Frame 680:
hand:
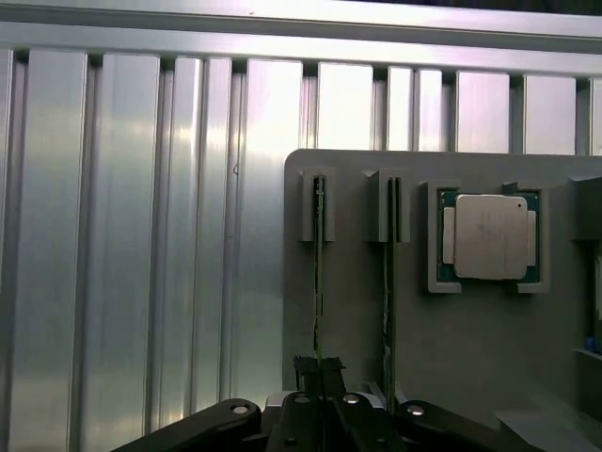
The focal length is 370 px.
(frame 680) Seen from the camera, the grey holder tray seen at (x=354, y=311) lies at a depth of 20 cm.
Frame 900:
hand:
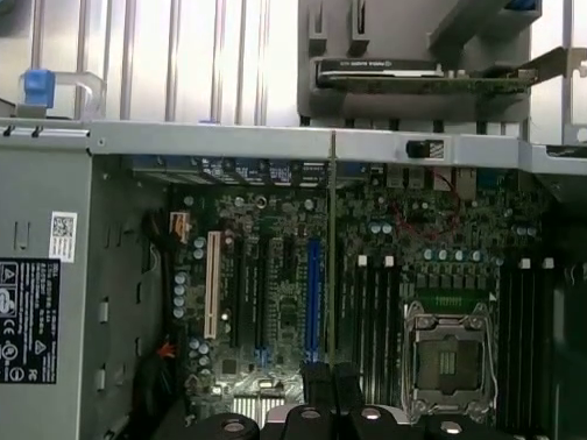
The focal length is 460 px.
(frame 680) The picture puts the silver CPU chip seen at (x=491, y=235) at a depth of 19 cm.
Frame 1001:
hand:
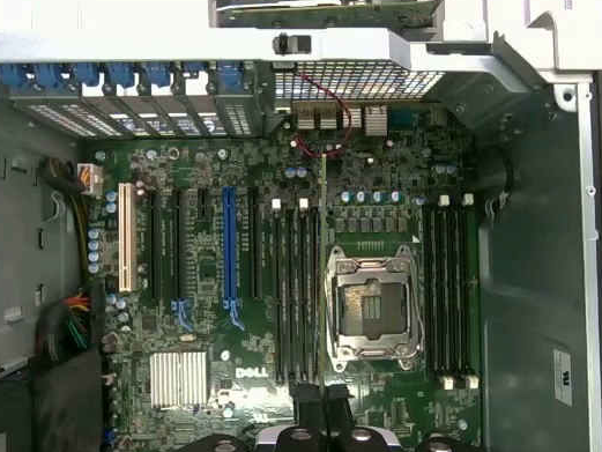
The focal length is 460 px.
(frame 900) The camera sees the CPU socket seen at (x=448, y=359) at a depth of 38 cm.
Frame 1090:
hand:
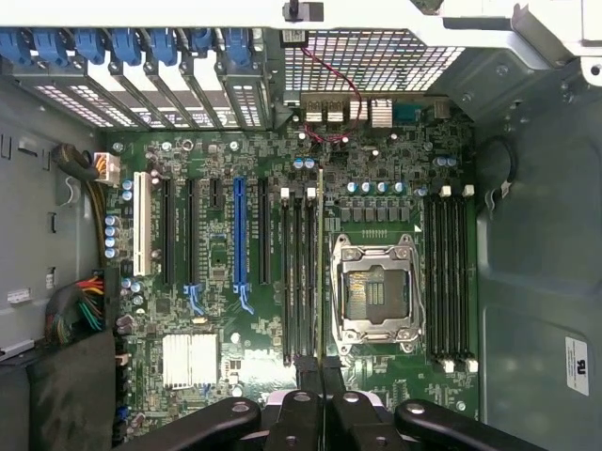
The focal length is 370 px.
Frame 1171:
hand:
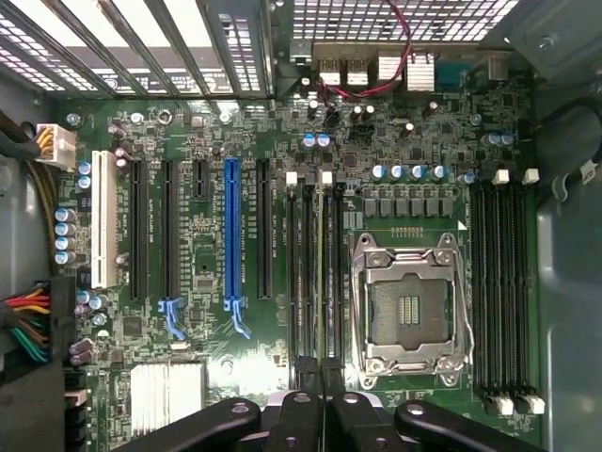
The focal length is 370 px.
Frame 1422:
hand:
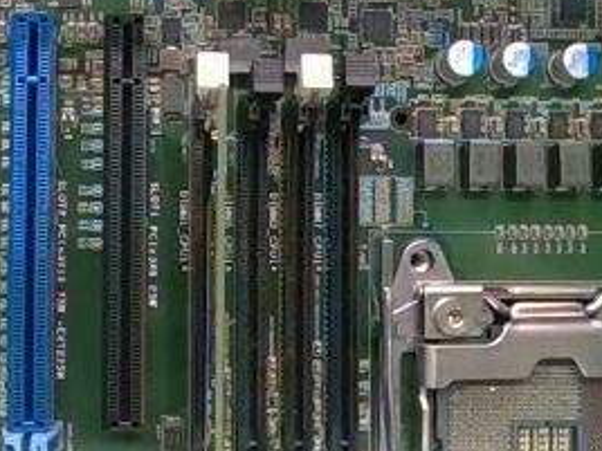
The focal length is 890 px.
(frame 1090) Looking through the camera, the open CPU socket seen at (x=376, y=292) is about 32 cm away.
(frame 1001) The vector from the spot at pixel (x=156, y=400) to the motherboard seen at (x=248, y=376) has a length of 8 cm.
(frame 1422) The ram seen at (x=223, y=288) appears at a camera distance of 19 cm.
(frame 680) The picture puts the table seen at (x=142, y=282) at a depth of 20 cm.
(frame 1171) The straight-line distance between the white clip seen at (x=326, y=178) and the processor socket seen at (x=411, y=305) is 10 cm.
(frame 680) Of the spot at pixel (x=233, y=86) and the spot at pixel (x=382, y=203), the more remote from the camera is the spot at pixel (x=233, y=86).
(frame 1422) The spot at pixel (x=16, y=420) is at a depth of 18 cm.
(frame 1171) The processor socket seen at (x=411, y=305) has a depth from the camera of 25 cm.
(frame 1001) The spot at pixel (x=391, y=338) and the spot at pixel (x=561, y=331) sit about 13 cm from each other.
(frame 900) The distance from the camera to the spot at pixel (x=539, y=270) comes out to 38 cm.
